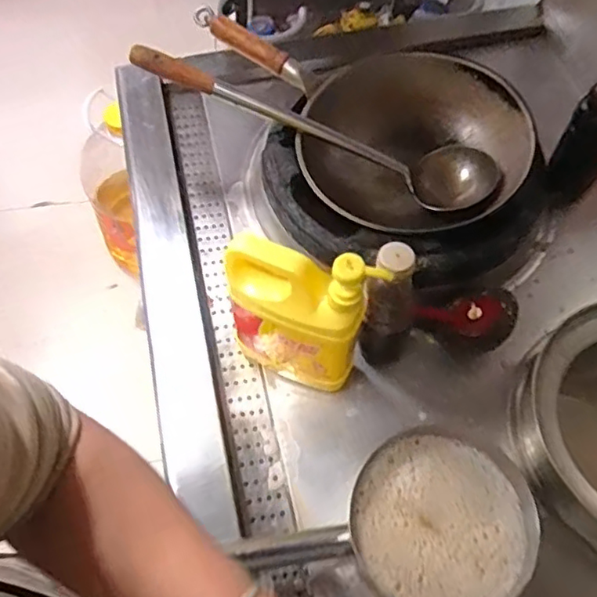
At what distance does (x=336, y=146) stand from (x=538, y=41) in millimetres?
519

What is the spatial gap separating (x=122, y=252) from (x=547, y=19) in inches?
45.17

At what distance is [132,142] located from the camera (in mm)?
891

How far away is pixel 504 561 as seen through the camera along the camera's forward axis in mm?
608

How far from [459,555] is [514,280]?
0.391m

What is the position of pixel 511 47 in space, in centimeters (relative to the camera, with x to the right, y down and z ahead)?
(39.1, -46.0, 109.7)

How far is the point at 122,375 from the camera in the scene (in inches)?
64.78

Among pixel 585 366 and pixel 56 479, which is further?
pixel 585 366

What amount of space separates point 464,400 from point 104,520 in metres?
0.533

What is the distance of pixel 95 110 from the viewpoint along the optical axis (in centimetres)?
129.4

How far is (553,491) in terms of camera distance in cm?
70.6

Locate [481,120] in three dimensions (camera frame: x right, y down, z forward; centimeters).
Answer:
(27.0, -26.3, 88.4)

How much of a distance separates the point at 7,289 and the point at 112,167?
45.7cm

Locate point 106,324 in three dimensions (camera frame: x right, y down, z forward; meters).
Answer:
(-0.522, 0.071, 1.626)

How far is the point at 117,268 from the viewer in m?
1.689

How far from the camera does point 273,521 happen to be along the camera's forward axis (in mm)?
669

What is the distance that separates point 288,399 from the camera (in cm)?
74.3

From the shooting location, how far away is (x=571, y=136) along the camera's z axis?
2.780 feet

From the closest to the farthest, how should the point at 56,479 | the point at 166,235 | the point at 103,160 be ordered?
the point at 56,479 < the point at 166,235 < the point at 103,160

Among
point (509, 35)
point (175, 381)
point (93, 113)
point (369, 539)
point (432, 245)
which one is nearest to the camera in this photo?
point (369, 539)

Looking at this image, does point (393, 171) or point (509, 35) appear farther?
point (509, 35)

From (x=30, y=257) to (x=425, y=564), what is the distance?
4.721 ft

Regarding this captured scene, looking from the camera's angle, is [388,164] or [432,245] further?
[388,164]
